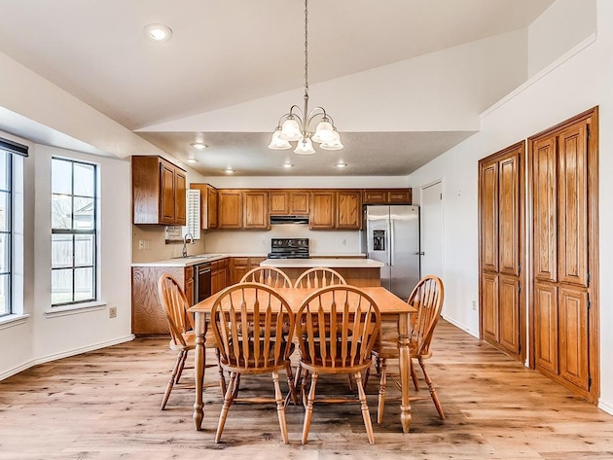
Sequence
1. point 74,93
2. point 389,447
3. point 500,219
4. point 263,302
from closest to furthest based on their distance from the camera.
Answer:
point 389,447
point 263,302
point 74,93
point 500,219

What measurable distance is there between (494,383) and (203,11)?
3427 mm

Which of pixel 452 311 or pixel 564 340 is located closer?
pixel 564 340

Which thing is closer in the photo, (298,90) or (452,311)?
(298,90)

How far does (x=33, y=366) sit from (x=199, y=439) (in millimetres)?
2115

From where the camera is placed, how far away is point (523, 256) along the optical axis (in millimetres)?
3258

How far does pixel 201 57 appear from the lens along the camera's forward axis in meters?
2.90

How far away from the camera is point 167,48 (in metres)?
2.69

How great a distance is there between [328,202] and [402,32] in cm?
362

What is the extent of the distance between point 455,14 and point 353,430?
3.33 m

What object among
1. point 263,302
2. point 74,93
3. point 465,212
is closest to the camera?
point 263,302

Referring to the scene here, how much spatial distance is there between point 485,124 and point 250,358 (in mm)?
3378

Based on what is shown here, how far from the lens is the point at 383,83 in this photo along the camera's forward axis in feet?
12.7

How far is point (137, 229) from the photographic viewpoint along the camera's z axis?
13.9 ft

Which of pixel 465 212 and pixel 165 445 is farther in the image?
pixel 465 212

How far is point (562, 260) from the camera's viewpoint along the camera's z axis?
275cm

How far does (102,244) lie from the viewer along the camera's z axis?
12.5 ft

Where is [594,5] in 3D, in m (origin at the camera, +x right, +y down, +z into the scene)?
(2.44, -1.90, 3.09)

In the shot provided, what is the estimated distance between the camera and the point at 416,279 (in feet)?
19.8

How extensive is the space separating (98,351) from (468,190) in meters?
4.36

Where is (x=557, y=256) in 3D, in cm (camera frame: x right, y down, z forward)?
(193, 20, 281)

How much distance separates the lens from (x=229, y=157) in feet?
16.8

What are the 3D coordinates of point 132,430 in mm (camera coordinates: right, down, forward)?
(-1029, 1187, 2161)
